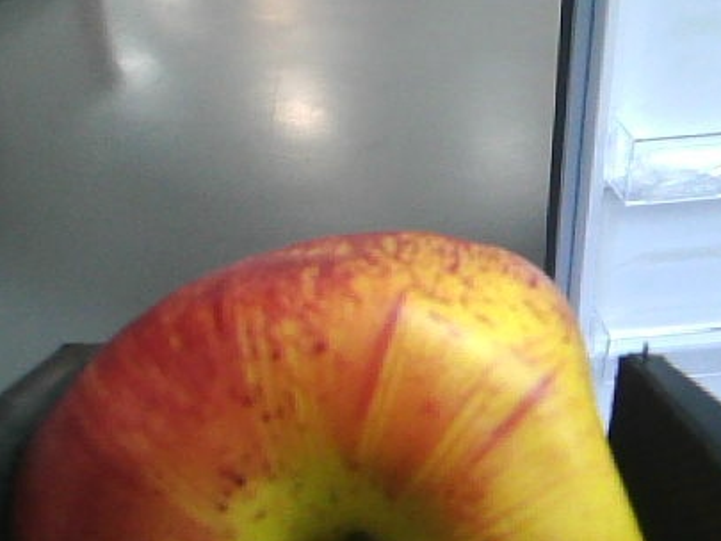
The range from the camera to the spot at column 203, row 301 is 9.2 cm.
As far as I can tell, the spot at column 714, row 278 is 112.6 cm from the camera.
The real-world distance between the spot at column 351, row 150 and the spot at column 586, row 64 is approximately 159.4 cm.
The spot at column 524, row 180 has a depth from the camera of 230.9 cm.
The spot at column 365, row 433 is at a depth of 8.4 cm.
Looking at the spot at column 586, row 64 and the spot at column 351, row 150, the one further back is the spot at column 351, row 150.
In this image, the depth of the spot at column 627, row 241 is roughly 107.2 cm.
The vector from the spot at column 203, row 301 to the spot at column 714, row 278 has a length of 113.5 cm.
